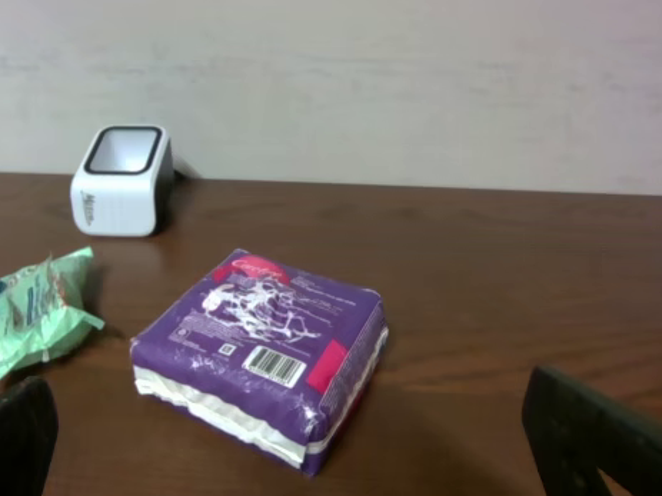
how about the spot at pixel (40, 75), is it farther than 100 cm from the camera no
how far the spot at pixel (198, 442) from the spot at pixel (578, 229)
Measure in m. It comes to 0.454 m.
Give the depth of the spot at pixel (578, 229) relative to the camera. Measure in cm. I'd estimate 53.2 cm.
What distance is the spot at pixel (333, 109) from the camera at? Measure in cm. It's about 56.3 cm away.
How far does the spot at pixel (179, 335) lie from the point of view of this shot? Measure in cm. Around 26.9 cm.
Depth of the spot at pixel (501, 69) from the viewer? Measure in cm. Maybe 53.9 cm.
